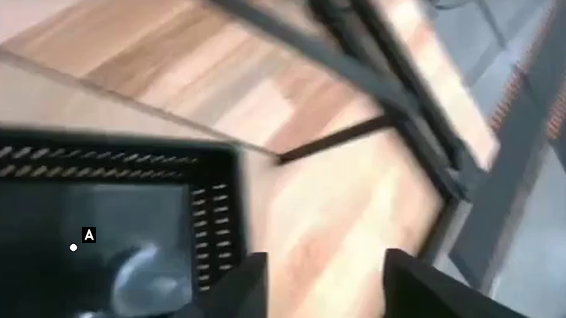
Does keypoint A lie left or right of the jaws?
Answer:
left
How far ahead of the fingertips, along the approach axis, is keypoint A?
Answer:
approximately 137 mm
